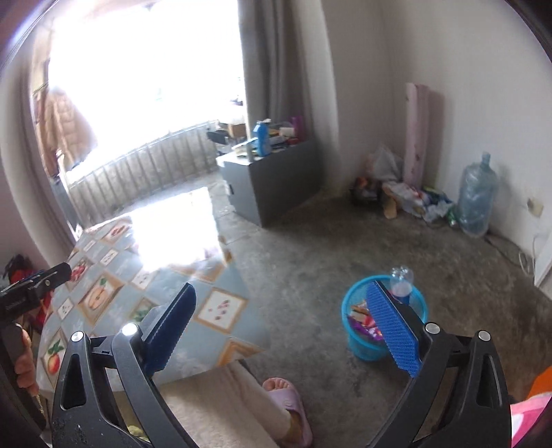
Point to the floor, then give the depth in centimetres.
(345, 241), 104.0 cm

